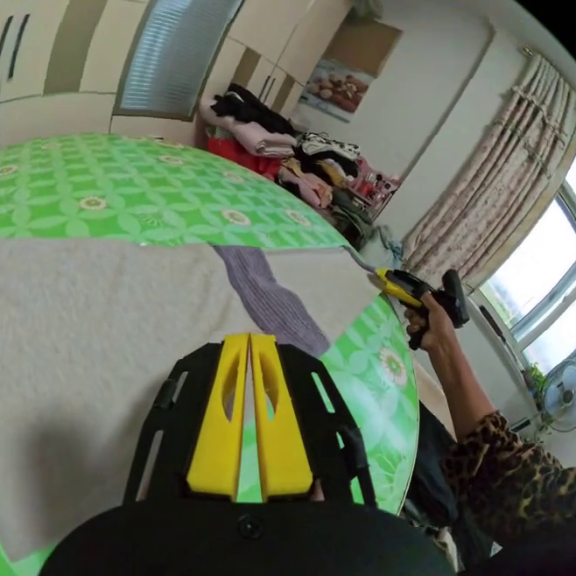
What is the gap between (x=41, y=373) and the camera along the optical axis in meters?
0.13

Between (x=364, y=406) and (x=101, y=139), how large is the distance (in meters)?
1.15

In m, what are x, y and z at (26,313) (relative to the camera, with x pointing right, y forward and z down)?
(-0.247, 0.147, 0.010)

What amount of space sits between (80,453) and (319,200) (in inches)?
82.84

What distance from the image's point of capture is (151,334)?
0.694 ft

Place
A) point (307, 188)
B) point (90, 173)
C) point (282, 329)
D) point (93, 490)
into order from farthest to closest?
1. point (307, 188)
2. point (90, 173)
3. point (282, 329)
4. point (93, 490)

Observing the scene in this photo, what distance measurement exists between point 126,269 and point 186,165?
66.0cm

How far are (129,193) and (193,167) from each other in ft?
1.16

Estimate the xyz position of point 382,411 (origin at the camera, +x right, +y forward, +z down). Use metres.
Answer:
(0.165, 0.364, 0.196)

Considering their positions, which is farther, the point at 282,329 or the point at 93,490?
the point at 282,329

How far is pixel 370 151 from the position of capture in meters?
2.30

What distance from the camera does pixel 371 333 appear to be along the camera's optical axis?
0.52 m

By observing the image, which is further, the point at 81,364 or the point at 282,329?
the point at 282,329

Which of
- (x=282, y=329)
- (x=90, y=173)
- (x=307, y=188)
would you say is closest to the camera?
(x=282, y=329)

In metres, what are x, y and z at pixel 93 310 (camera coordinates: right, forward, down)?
(-0.190, 0.192, 0.014)

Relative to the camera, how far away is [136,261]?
270 mm

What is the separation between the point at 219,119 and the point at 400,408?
5.430ft

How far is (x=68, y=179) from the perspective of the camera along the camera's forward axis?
408mm

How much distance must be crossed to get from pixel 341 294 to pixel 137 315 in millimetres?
454

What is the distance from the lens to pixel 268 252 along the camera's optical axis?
0.54m

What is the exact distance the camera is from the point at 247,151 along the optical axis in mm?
1509

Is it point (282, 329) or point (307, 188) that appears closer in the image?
point (282, 329)

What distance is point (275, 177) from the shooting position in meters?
1.97
